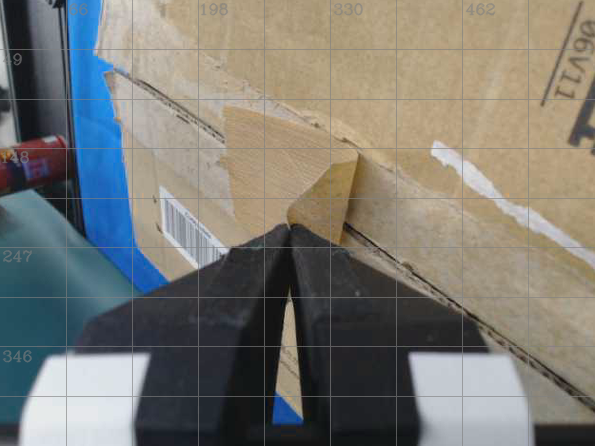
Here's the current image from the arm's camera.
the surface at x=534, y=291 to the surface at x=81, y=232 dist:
28.7in
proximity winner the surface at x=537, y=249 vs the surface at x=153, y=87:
The surface at x=537, y=249
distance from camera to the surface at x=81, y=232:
31.2in
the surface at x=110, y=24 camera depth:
10.8in
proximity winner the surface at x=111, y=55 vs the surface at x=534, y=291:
The surface at x=534, y=291
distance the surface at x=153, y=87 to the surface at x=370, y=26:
5.0in
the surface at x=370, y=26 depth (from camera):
6.5in
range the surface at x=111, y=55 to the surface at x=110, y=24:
0.6in
